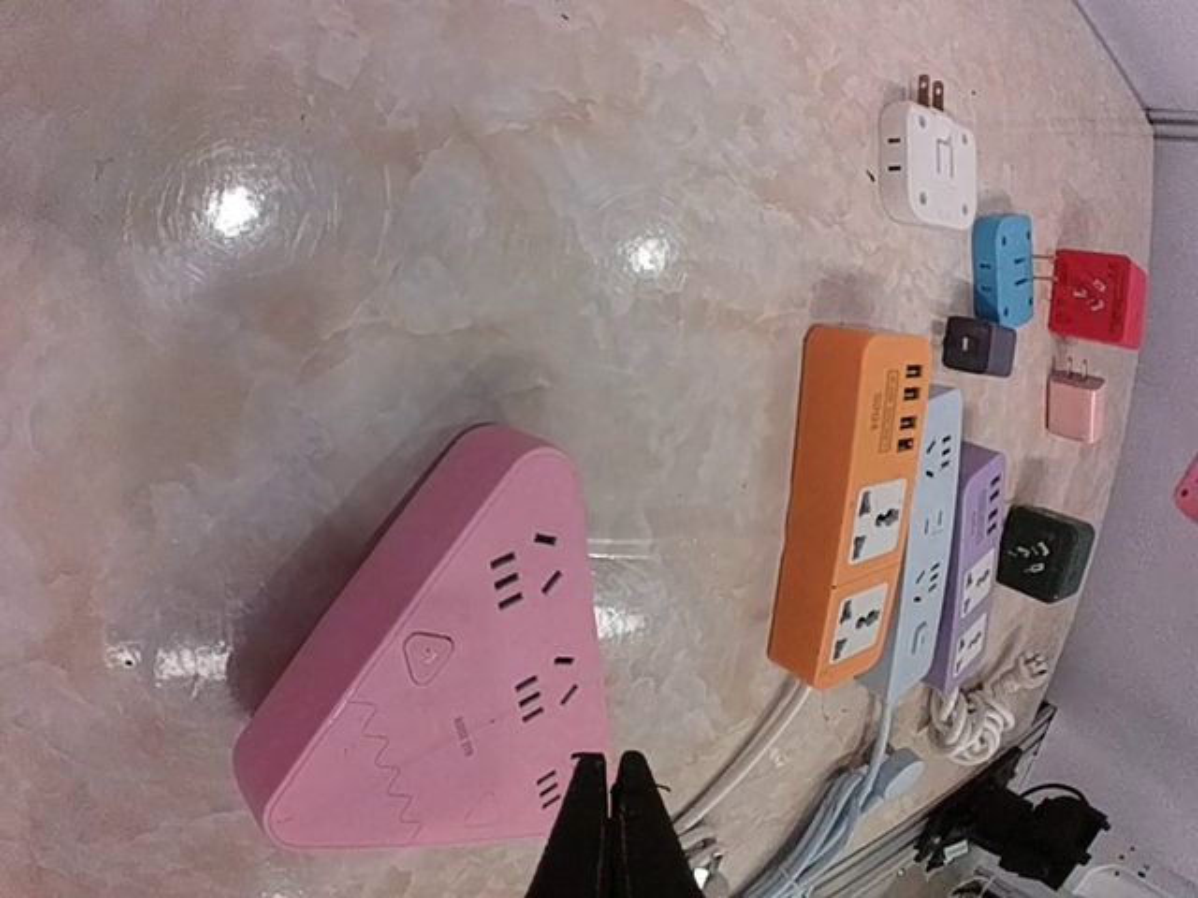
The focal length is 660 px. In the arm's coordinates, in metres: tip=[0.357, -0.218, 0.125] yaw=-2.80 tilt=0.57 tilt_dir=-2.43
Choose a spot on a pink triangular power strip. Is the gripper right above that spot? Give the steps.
Pink triangular power strip: pixel (425, 721)
Spot straight below the gripper: (444, 587)
Offset right in the image ≈ -0.010 m
Offset up in the image ≈ -0.038 m
Image right, in the arm's axes = (cos(yaw), sin(yaw)) = (cos(-2.80), sin(-2.80)) = (-0.942, -0.335)
Image up, in the arm's axes = (-sin(yaw), cos(yaw)) = (0.335, -0.942)
Move = offset right · image right + offset up · image up = -0.010 · (-0.942, -0.335) + (-0.038) · (0.335, -0.942) = (-0.003, 0.039) m
Target = tip + move = (0.357, -0.218) + (-0.003, 0.039) = (0.354, -0.179) m
Distance to move = √((-0.003)² + 0.039²) = 0.039 m
Lined up (within 0.02 m)? 0.039 ≥ 0.02, so no
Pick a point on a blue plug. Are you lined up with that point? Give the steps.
Blue plug: pixel (1004, 298)
Spot straight below the gripper: (444, 587)
Offset right in the image ≈ 0.316 m
Offset up in the image ≈ 0.070 m
Image right, in the arm's axes = (cos(yaw), sin(yaw)) = (cos(-2.80), sin(-2.80)) = (-0.942, -0.335)
Image up, in the arm's axes = (-sin(yaw), cos(yaw)) = (0.335, -0.942)
Move = offset right · image right + offset up · image up = 0.316 · (-0.942, -0.335) + 0.070 · (0.335, -0.942) = (-0.274, -0.172) m
Target = tip + move = (0.357, -0.218) + (-0.274, -0.172) = (0.083, -0.390) m
Distance to move = √((-0.274)² + (-0.172)²) = 0.324 m
Lined up (within 0.02 m)? 0.324 ≥ 0.02, so no
